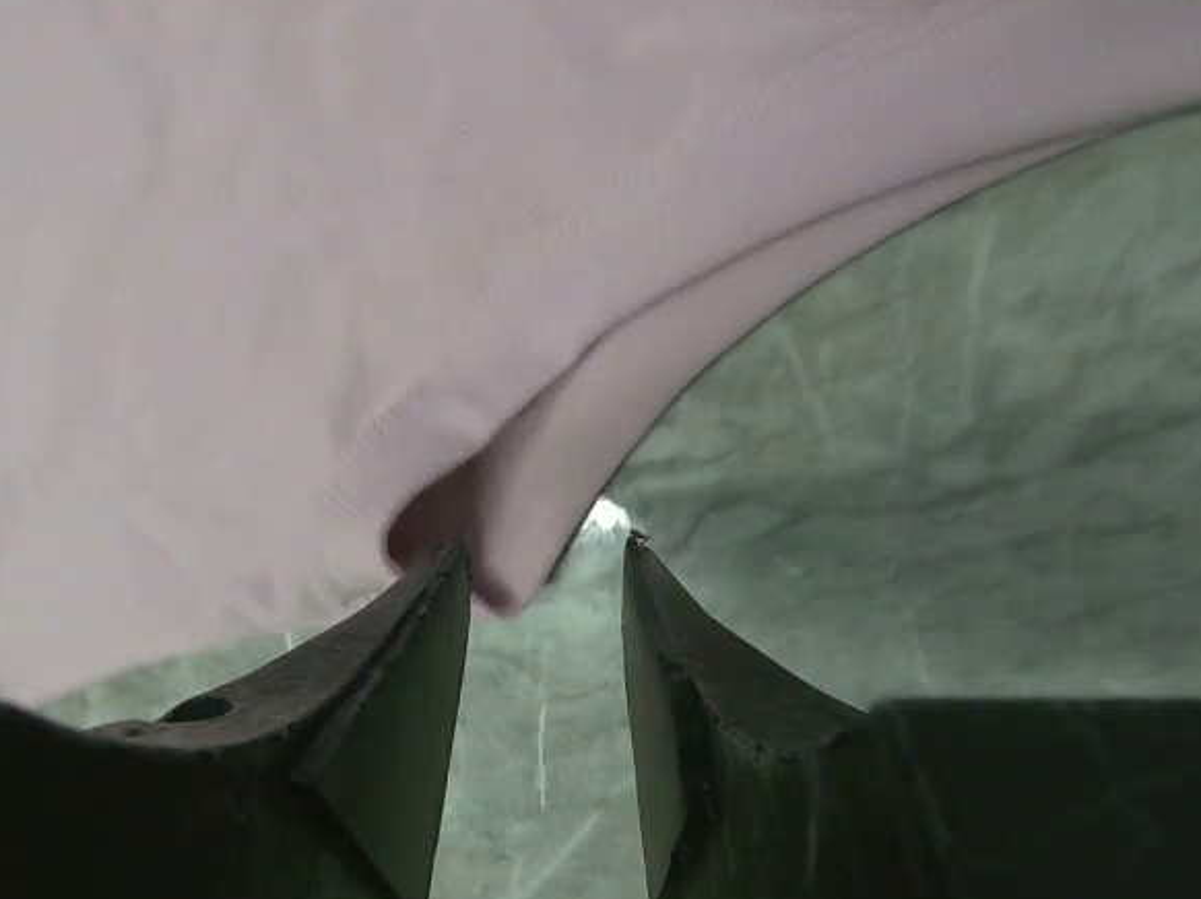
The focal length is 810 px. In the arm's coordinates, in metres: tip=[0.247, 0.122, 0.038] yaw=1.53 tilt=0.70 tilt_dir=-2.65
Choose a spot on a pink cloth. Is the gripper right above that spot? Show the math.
Pink cloth: at (263, 252)
Where the gripper would land: (599, 516)
Offset right in the image ≈ -0.082 m
Offset up in the image ≈ 0.054 m
Image right, in the arm's axes = (cos(yaw), sin(yaw)) = (cos(1.53), sin(1.53)) = (0.041, 0.999)
Image up, in the arm's axes = (-sin(yaw), cos(yaw)) = (-0.999, 0.041)
Move = offset right * image right + offset up * image up = -0.082 * (0.041, 0.999) + 0.054 * (-0.999, 0.041) = (-0.057, -0.080) m
New position = tip + move = (0.247, 0.122) + (-0.057, -0.080) = (0.190, 0.042) m
Distance to move = sqrt((-0.057)^2 + (-0.080)^2) = 0.098 m
Lined up (within 0.02 m)? 0.098 >= 0.02, so no
